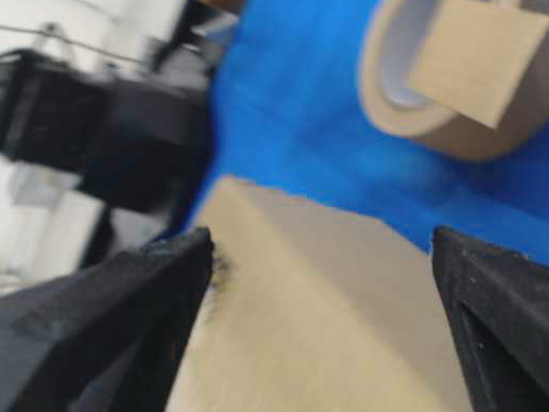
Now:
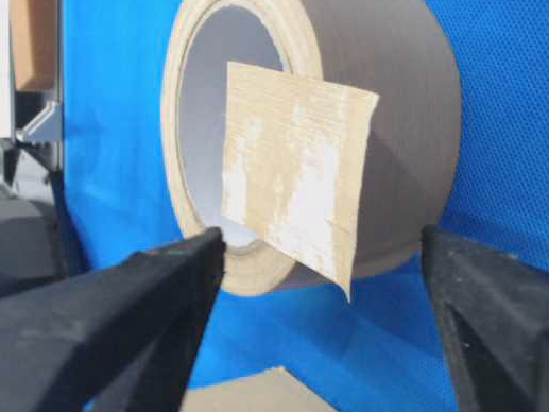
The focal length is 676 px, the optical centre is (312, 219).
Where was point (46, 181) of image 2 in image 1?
[202, 73]
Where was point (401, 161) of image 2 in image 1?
[535, 79]
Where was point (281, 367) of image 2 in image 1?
[380, 220]
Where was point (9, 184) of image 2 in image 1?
[156, 74]
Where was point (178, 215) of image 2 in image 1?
[365, 87]
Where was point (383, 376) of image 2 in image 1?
[466, 223]
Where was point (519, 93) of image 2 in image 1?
out of view
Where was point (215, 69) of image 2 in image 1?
[422, 3]
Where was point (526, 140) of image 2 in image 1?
out of view
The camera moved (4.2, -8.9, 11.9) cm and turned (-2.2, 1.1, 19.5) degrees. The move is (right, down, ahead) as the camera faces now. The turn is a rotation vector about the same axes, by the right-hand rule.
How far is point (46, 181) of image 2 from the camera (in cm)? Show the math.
Same point in image 1: (202, 73)
Lens distortion: small
Corrected for the turn = (202, 73) rotated by (2.2, -1.1, -19.5) degrees = (141, 93)
Shift in x = 141 - 46 = 95 px
Pixels from centre = 141 - 312 = -171 px
Depth = (focal length * move right - pixels from centre * move ahead) / shift = (676 * 4.2 - (-171) * 11.9) / 95 = (2839.2 - (-2034.9)) / 95 = 4874.1 / 95 = 51.3 cm
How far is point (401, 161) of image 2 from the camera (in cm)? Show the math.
Same point in image 1: (535, 79)
Lens distortion: small
Corrected for the turn = (535, 79) rotated by (2.2, -1.1, -19.5) degrees = (459, -12)
Shift in y = -12 - 161 = -173 px
Pixels from centre = -12 - 219 = -231 px
Depth = (focal length * move down - pixels from centre * move ahead) / shift = (676 * (-8.9) - (-231) * 11.9) / (-173) = (-6016.4 - (-2748.9)) / (-173) = -3267.5 / (-173) = 18.9 cm
